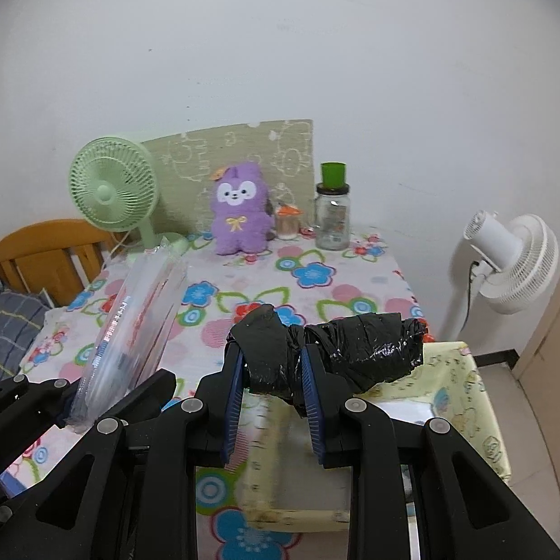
Input: Would moving the black plastic bag roll seen at <368, 349> rightward in the camera view bring it horizontally closer to the green desk fan seen at <113, 180>?
A. no
B. yes
Output: A
Input: Does nudging the green desk fan seen at <113, 180> on its right side, as the camera sees it, move it closer or farther, relative to the green lid seen at <333, 172>?
A. farther
B. closer
Output: A
Input: Which way should the black plastic bag roll seen at <368, 349> slide to reach the nearer side edge of the photo, left or right?
A. left
B. right
Output: B
Input: If the lens is focused on the black plastic bag roll seen at <368, 349>, should I tell the photographer to turn the focus farther or nearer to sharpen the white fan seen at <509, 275>?
A. farther
B. nearer
Output: A
Input: Viewed upside down, would the black plastic bag roll seen at <368, 349> look higher in the photo than the purple plush toy seen at <241, 224>?
A. no
B. yes
Output: B
Input: Would nudging the camera leftward bring the white fan seen at <509, 275> closer to the middle of the view?
A. yes
B. no
Output: B
